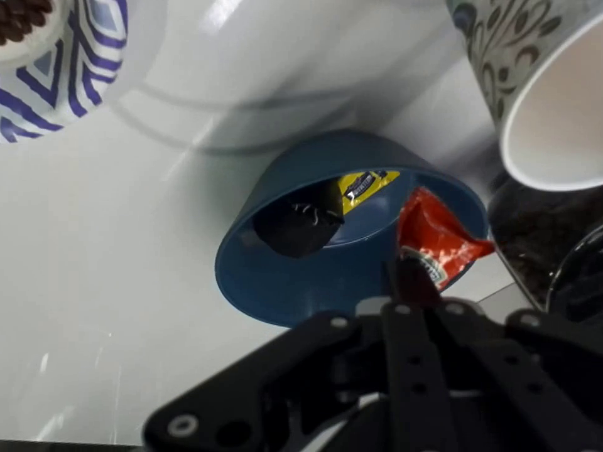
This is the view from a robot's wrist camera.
**Determine the distance from the spot at x=16, y=309 to the black packet at x=298, y=229. Give it in mm. Answer in a sentence.**
Taking depth into account, the spot at x=16, y=309 and the black packet at x=298, y=229 are 290 millimeters apart.

**Range to the yellow packet at x=365, y=188 (mm)? Answer in a sentence.**
The z-distance from the camera to the yellow packet at x=365, y=188 is 301 millimeters.

**From where this photo was taken, how far away is the blue bowl at x=307, y=286 (mm)? Answer in a sentence.**
The z-distance from the camera to the blue bowl at x=307, y=286 is 354 millimeters.

**I need to know: is the red ketchup sachet at x=445, y=242 nearer the camera than the black packet at x=298, y=229 is? Answer yes or no.**
Yes.

**Where along the depth axis is the spot at x=213, y=167, counting from the camera (mm)? Answer in a sentence.**
The distance from the camera to the spot at x=213, y=167 is 306 millimeters.

**I'd like the distance from the camera to the spot at x=16, y=309. Give it in mm. Answer in a sentence.**
From the viewpoint of this photo, the spot at x=16, y=309 is 411 millimeters away.

